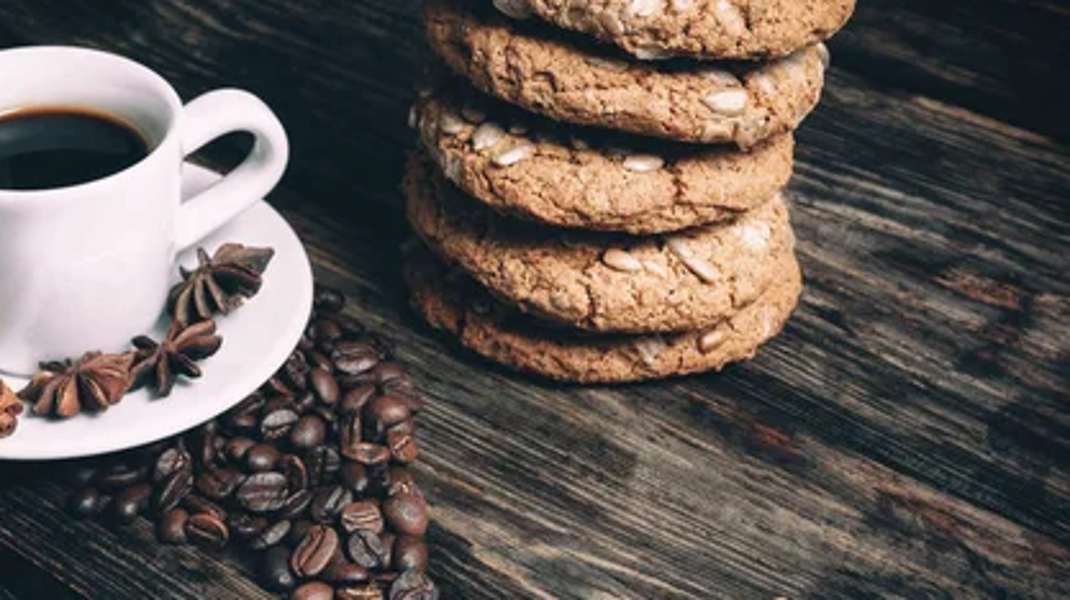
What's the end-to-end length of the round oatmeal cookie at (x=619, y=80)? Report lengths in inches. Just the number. 3.4
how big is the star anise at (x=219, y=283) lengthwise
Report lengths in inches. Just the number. 1.2
